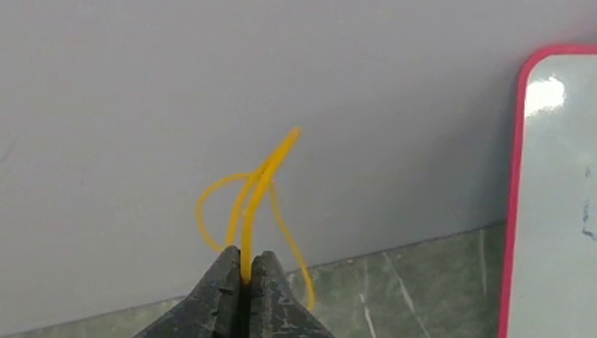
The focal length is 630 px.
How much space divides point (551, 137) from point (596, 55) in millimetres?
59

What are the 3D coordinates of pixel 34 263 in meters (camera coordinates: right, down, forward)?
(-0.206, 0.074, 0.477)

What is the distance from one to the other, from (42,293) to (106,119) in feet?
0.678

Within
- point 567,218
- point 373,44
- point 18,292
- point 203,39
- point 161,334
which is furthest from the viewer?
point 18,292

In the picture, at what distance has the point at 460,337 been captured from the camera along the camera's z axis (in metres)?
0.517

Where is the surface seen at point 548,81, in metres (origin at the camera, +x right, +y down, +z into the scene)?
(0.165, -0.057, 0.421)

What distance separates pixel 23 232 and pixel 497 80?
353mm

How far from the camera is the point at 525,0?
38.4 centimetres

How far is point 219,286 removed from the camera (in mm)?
115

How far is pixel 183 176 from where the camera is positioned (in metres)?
0.439

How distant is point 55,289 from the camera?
0.508m

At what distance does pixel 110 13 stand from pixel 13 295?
0.949 ft

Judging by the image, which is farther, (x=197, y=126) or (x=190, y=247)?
(x=190, y=247)

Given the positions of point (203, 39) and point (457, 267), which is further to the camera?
point (457, 267)

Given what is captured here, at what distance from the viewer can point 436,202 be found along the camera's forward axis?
533 mm

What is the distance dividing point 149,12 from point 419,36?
0.163m

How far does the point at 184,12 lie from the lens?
33.6cm

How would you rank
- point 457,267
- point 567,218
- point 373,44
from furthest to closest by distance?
point 457,267 → point 567,218 → point 373,44

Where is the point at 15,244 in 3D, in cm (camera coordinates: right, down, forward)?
(-21.0, 5.6, 45.4)

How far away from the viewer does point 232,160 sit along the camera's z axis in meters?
0.436

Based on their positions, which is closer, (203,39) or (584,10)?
(203,39)

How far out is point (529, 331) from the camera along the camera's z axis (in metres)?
0.435

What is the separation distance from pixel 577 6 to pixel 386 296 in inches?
10.77
